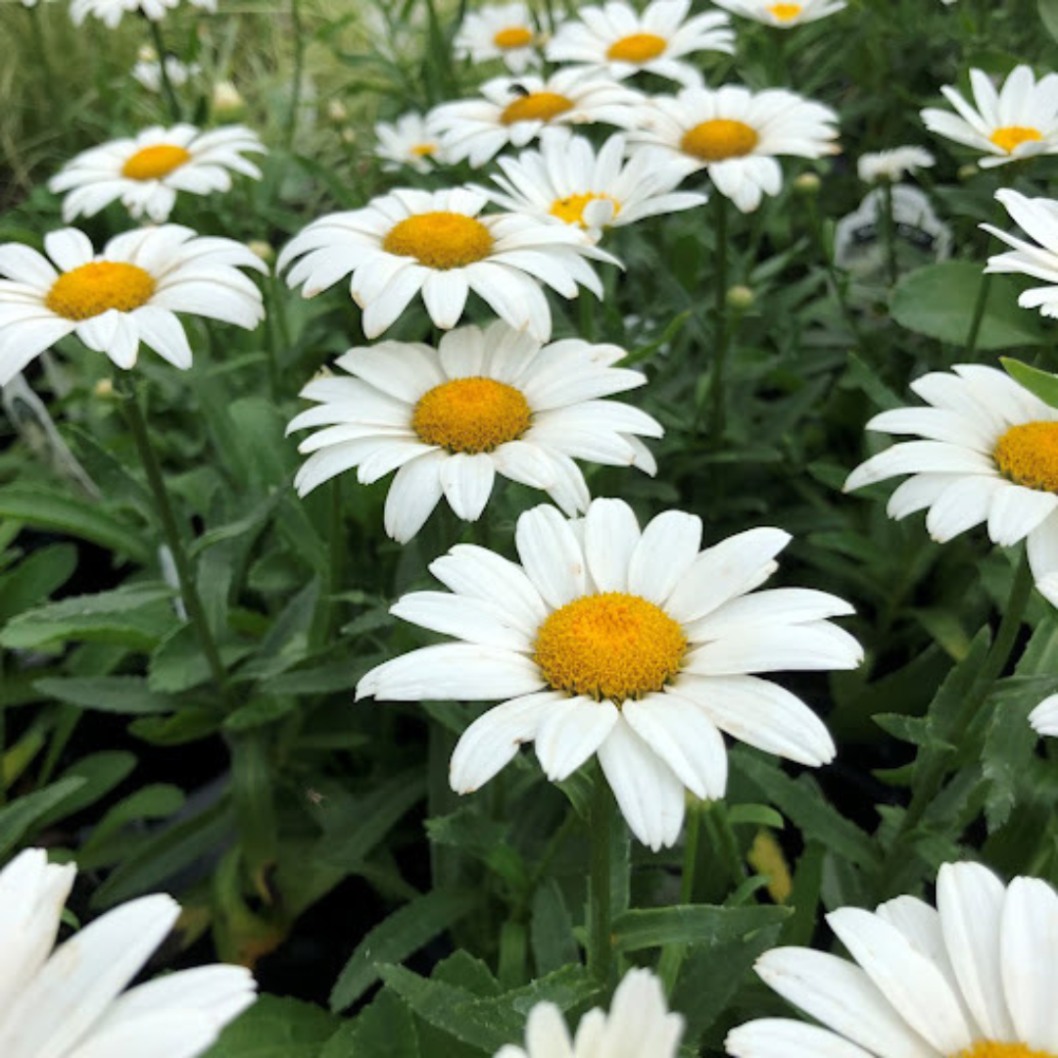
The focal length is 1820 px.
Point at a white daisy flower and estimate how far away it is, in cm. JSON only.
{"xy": [619, 656], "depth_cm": 28.3}
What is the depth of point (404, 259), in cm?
37.6
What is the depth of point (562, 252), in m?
0.379
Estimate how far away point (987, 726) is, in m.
0.345
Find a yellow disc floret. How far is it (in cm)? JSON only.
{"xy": [609, 647], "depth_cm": 28.5}
